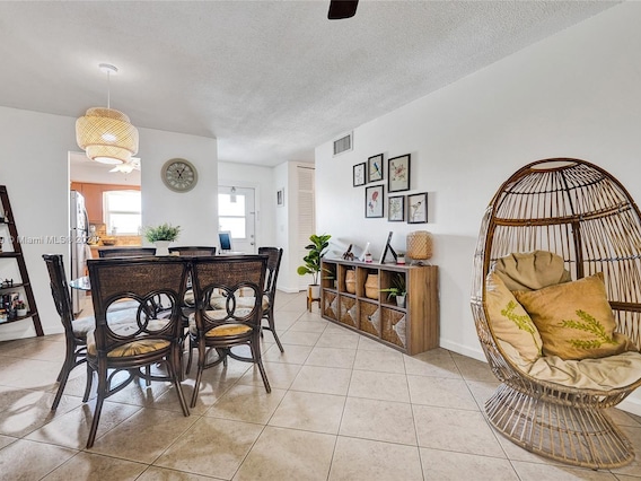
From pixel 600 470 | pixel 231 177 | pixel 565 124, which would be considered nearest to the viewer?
pixel 600 470

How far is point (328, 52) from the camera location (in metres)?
2.29

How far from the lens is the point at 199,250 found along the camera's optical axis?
345cm

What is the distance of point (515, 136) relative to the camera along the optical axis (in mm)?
2401

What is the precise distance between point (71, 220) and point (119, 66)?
7.57ft

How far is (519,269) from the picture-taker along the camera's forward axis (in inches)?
79.0

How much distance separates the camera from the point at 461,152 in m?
2.76

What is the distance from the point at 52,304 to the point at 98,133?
231cm

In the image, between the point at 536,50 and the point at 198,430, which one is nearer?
the point at 198,430

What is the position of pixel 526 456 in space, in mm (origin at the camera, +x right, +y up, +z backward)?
(997, -1049, -1510)

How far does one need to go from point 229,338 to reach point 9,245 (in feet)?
10.0

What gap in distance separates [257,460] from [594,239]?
2411 mm

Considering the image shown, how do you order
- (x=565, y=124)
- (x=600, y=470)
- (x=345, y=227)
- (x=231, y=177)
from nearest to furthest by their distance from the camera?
(x=600, y=470), (x=565, y=124), (x=345, y=227), (x=231, y=177)

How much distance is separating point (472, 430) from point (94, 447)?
2.00 m

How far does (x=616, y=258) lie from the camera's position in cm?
192

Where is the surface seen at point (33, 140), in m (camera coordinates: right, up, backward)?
(-3.17, 1.10, -3.31)

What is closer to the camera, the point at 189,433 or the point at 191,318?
the point at 189,433

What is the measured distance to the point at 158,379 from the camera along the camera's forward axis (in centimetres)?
185

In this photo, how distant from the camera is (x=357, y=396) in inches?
80.9

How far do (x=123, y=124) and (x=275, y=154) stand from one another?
290cm

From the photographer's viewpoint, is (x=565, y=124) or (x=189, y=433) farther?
(x=565, y=124)

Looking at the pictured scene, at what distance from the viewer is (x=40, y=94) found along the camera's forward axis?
2.89 metres

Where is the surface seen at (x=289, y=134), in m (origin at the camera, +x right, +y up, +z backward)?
(-0.43, 1.44, -4.16)
